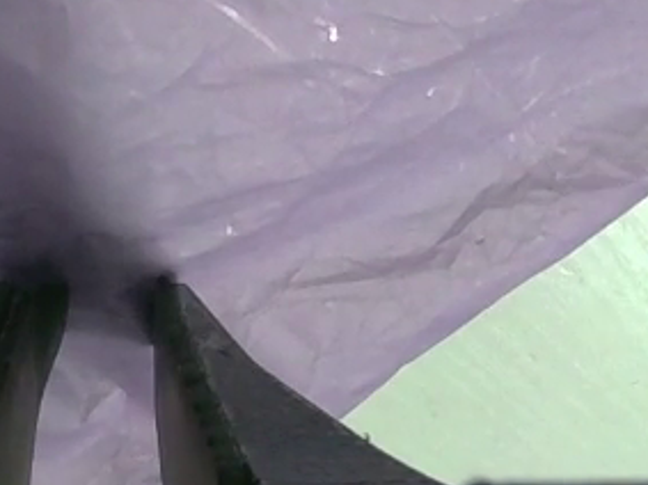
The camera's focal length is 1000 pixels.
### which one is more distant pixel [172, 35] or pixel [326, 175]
Pixel [326, 175] lies farther out.

